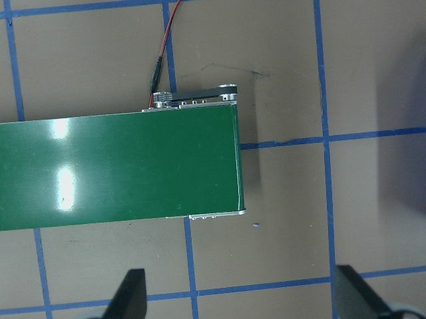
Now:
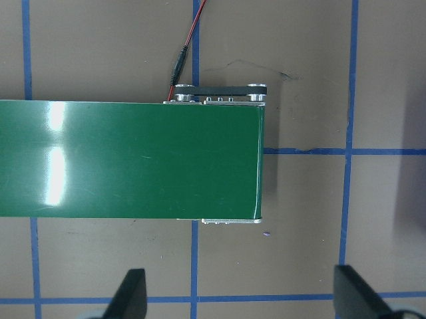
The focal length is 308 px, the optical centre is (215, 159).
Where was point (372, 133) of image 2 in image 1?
[346, 119]
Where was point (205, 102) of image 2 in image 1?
[180, 106]
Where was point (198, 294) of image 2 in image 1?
[197, 288]
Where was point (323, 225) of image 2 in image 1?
[309, 212]
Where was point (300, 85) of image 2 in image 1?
[272, 81]
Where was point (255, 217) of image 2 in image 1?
[239, 209]
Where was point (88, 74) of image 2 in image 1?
[74, 92]
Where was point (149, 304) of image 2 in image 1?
[149, 302]
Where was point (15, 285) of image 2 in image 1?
[26, 295]
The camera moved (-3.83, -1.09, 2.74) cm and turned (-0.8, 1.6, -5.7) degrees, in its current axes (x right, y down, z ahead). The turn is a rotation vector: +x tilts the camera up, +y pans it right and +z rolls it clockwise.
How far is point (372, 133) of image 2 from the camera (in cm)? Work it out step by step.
Match in image 1: (346, 119)
Lens distortion: small
Without the rotation = (346, 119) rotated by (0.8, -1.6, 5.7) degrees = (340, 128)
Parallax in x = 340 − 372 = -32 px
Pixels from centre = 340 − 215 = 125 px
Depth = (focal length × move right − pixels from centre × move ahead) / parallax = (308 × (-3.83) − 125 × 2.74) / (-32) = (-1179.64 − 342.5) / (-32) = -1522.14 / (-32) = 47.6 cm
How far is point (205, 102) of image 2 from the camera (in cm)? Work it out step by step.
Match in image 1: (180, 106)
Lens distortion: small
Without the rotation = (180, 106) rotated by (0.8, -1.6, 5.7) degrees = (177, 98)
Parallax in x = 177 − 205 = -28 px
Pixels from centre = 177 − 215 = -38 px
Depth = (focal length × move right − pixels from centre × move ahead) / parallax = (308 × (-3.83) − (-38) × 2.74) / (-28) = (-1179.64 − (-104.12)) / (-28) = -1075.52 / (-28) = 38.4 cm
